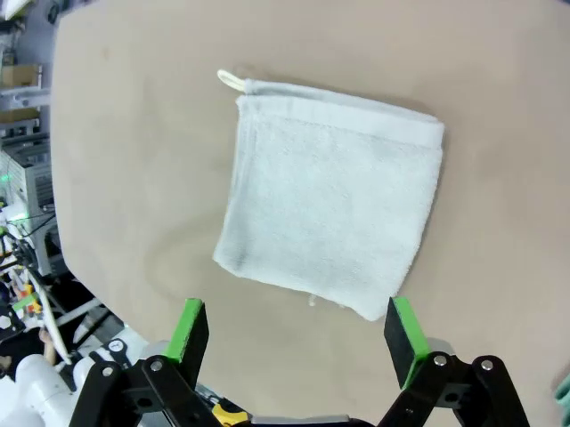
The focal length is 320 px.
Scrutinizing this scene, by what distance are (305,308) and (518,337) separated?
217 mm

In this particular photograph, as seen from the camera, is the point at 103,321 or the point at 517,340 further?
the point at 103,321

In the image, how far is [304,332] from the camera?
1.118ft

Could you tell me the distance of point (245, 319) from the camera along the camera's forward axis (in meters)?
0.382

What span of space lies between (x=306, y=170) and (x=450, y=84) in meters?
0.138

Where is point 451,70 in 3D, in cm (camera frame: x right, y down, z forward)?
(12.5, -11.2, 20.4)

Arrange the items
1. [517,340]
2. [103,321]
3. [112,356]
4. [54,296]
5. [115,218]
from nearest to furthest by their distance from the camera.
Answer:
[517,340], [115,218], [112,356], [54,296], [103,321]

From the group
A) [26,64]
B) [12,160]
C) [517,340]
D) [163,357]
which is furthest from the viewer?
[26,64]

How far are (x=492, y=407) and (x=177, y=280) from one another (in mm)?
422

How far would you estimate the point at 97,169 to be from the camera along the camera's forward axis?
0.473m

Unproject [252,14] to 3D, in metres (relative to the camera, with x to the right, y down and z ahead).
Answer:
(-0.032, -0.198, 0.268)

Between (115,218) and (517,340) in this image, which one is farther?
(115,218)

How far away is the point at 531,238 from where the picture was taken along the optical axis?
0.203 m

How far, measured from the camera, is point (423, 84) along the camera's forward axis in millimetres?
218

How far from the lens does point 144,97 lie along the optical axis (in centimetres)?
36.9

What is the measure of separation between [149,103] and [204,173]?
0.127m

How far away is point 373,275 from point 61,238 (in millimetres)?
725

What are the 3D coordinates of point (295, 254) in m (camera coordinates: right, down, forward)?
(0.008, 0.032, 0.294)

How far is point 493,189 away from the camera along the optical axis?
0.212 meters

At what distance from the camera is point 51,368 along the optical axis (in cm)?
57.8

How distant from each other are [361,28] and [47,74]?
11.388 feet

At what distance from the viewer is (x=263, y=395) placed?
0.413m

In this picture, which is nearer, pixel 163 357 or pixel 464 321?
pixel 163 357
